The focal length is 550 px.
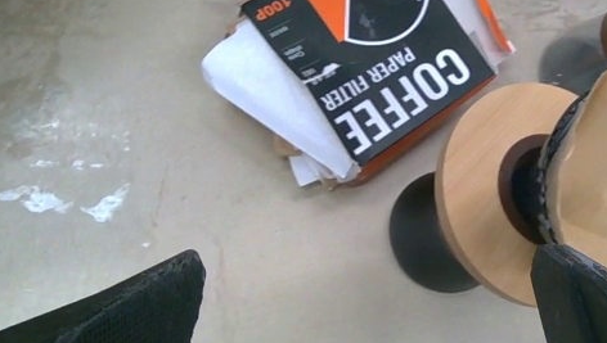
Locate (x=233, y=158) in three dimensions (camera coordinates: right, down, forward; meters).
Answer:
(-0.046, -0.009, 0.396)

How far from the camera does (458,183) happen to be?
264 millimetres

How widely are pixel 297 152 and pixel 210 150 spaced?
61 millimetres

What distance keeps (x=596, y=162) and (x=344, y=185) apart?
0.192 m

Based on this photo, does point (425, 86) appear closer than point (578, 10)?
Yes

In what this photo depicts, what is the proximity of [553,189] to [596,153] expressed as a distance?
78 mm

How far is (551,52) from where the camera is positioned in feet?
1.486

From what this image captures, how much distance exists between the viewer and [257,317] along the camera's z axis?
37.4cm

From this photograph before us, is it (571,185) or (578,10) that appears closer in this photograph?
(571,185)

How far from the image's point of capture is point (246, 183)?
39.4 cm

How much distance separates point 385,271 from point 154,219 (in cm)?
15.8

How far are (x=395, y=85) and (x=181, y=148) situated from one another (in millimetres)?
150

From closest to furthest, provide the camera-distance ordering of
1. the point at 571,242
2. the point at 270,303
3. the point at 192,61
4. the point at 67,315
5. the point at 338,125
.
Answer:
1. the point at 67,315
2. the point at 571,242
3. the point at 338,125
4. the point at 270,303
5. the point at 192,61

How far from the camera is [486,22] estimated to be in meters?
0.397

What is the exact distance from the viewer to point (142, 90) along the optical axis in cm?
39.8

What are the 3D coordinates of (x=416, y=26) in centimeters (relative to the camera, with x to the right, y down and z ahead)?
(7.9, -10.3, 38.2)

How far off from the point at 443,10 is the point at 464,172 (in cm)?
17.0

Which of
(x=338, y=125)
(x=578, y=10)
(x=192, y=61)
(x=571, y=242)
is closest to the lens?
(x=571, y=242)

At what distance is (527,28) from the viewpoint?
0.459m

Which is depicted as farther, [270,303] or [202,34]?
[202,34]

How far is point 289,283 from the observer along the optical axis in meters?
0.382

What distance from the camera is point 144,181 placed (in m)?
0.385

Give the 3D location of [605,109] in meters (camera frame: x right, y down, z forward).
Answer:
(0.125, -0.026, 0.212)
